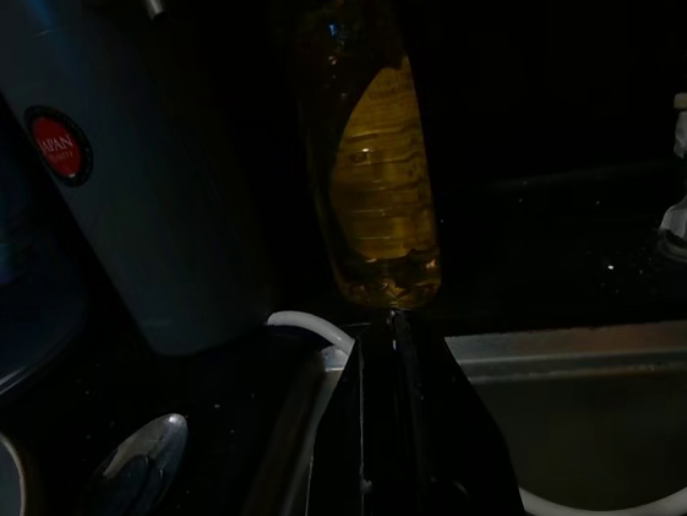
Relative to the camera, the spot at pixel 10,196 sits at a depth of 37.0 cm.
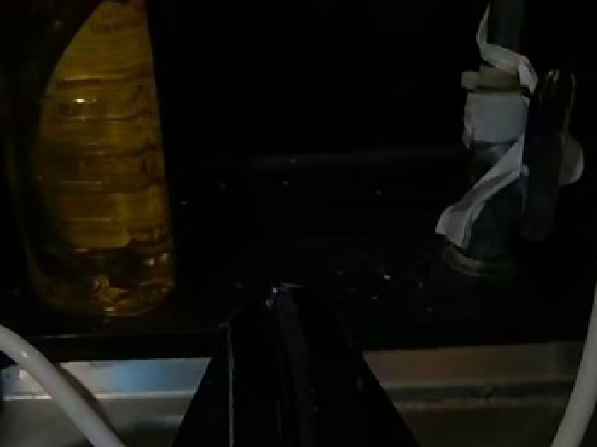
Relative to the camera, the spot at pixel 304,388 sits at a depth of 8.1 cm.
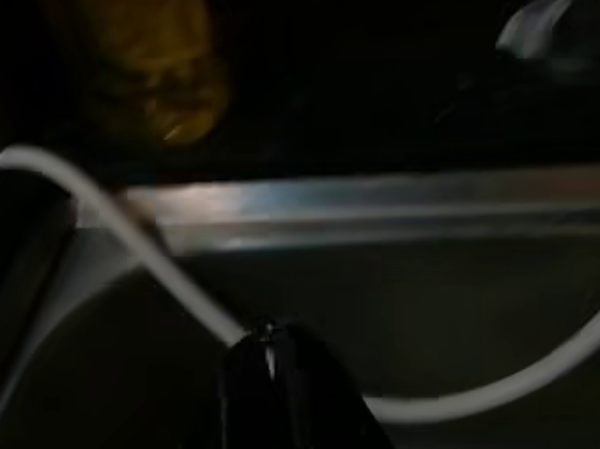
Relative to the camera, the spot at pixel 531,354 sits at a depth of 34.3 cm.
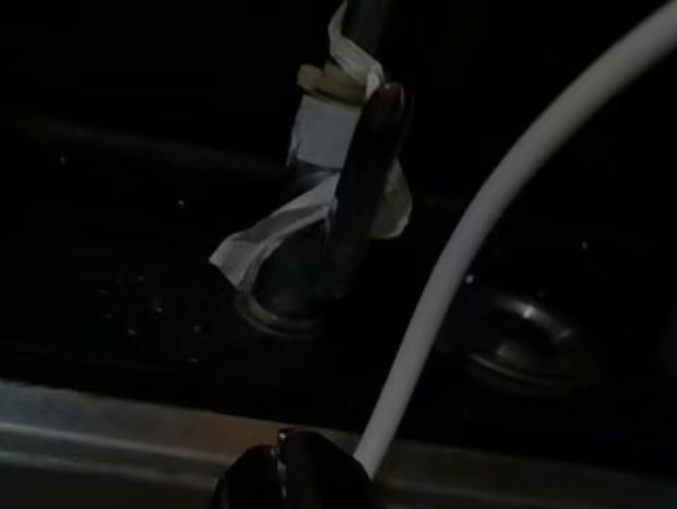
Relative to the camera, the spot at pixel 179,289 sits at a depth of 35.2 cm.
